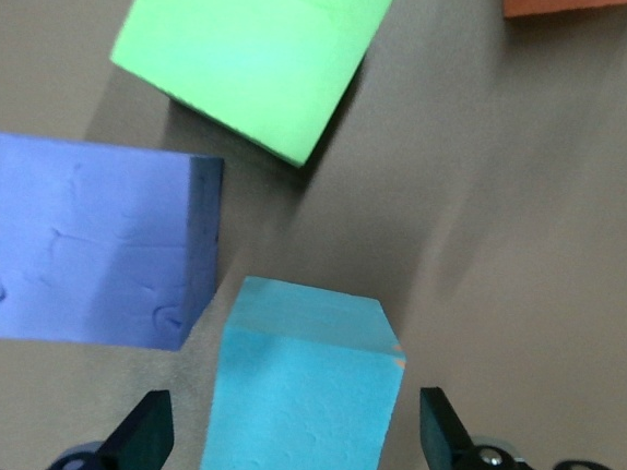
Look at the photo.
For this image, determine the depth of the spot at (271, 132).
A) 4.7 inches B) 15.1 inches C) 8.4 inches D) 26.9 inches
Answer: A
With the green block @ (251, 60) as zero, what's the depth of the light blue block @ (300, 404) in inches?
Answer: 0.9 inches
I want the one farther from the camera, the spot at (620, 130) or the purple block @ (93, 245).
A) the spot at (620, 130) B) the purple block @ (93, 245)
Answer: A
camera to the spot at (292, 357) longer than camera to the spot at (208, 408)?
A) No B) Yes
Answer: A
